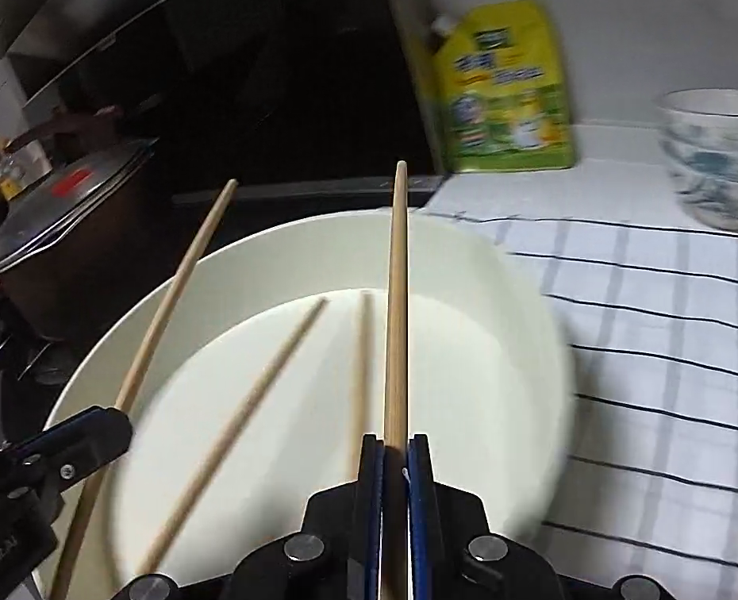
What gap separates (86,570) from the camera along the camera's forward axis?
0.658 ft

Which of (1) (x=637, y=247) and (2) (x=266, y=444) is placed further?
(1) (x=637, y=247)

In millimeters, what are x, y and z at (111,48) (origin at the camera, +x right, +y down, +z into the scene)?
(-379, -375, 576)

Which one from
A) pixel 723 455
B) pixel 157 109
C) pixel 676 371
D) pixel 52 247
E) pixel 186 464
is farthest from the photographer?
pixel 157 109

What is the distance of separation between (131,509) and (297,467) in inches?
4.51

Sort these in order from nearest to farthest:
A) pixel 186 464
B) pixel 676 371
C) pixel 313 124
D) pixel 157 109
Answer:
pixel 676 371 < pixel 186 464 < pixel 313 124 < pixel 157 109

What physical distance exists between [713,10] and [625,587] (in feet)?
1.553

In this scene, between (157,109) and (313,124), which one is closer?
(313,124)

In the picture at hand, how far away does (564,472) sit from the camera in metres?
0.220

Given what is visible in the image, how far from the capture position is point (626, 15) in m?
0.351

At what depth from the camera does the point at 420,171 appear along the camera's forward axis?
0.502m

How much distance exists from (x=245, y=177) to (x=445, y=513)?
612 mm

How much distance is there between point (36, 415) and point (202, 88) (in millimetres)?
433

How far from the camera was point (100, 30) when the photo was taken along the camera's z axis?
56.1cm

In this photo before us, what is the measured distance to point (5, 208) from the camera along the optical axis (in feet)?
1.598

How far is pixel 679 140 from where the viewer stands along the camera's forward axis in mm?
299

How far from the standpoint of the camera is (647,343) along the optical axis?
0.262 meters

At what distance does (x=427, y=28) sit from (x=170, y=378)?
1.333 ft

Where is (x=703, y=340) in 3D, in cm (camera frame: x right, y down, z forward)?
(20.5, 2.1, 24.8)

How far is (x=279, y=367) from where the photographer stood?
1.008ft

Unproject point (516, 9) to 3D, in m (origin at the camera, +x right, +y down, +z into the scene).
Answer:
(0.139, -0.288, 0.401)

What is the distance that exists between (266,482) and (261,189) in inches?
18.40
